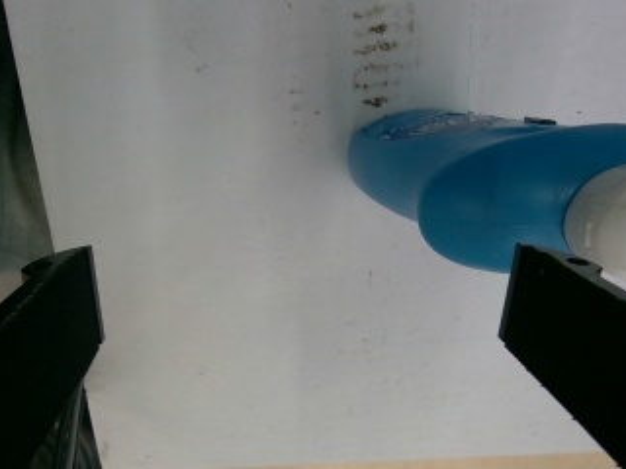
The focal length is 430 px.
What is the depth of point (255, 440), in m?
0.374
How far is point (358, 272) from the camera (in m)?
0.326
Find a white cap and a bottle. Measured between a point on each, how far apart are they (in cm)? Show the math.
White cap: at (615, 227), depth ≈ 11.4 cm
Bottle: at (499, 180), depth ≈ 13.9 cm
Gap in the image plane ≈ 2.3 cm
Depth gap = 13.9 - 11.4 = 2.5 cm
Total distance = √(gap in the image plane² + depth gap²) = √(2.3² + 2.5²) = 3.4 cm
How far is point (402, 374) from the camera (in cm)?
35.3
